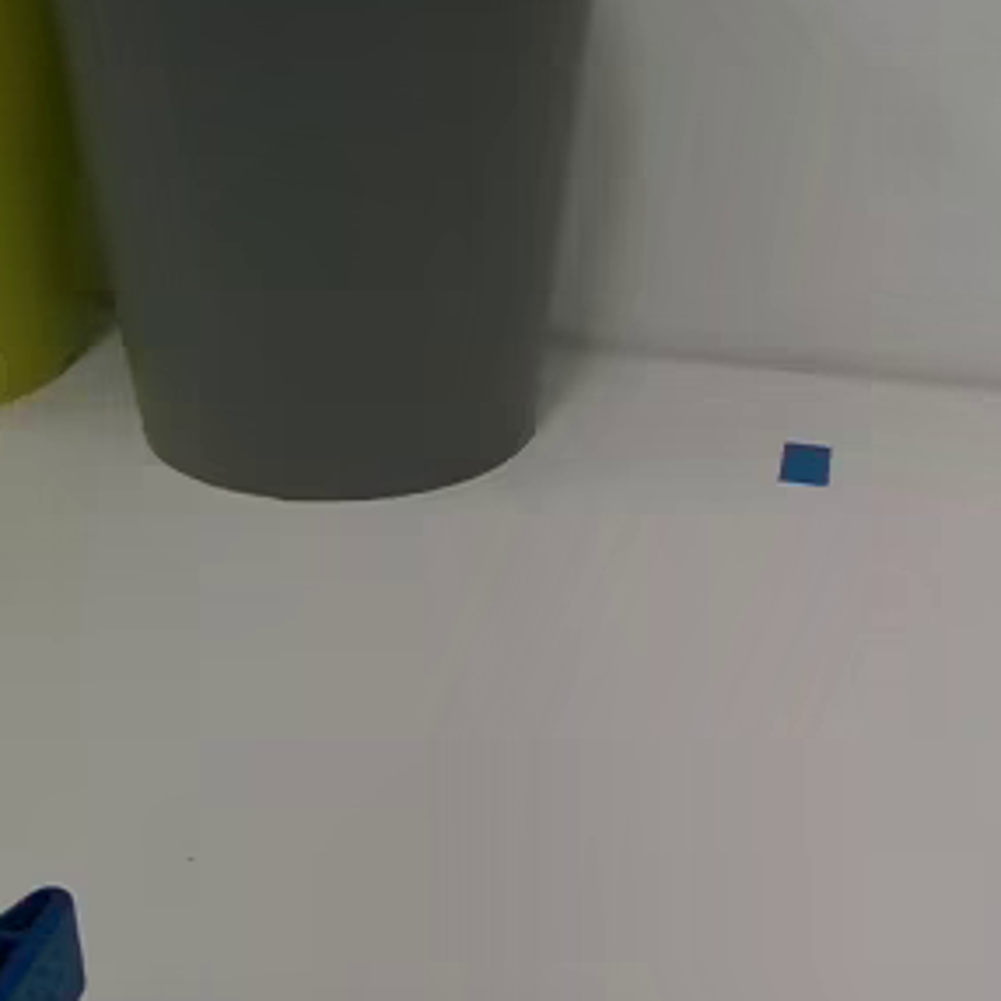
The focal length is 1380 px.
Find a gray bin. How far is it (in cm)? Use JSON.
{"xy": [327, 120], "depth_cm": 42.7}
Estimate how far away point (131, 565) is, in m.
0.45
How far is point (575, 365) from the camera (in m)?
0.63
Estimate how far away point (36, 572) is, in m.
0.44
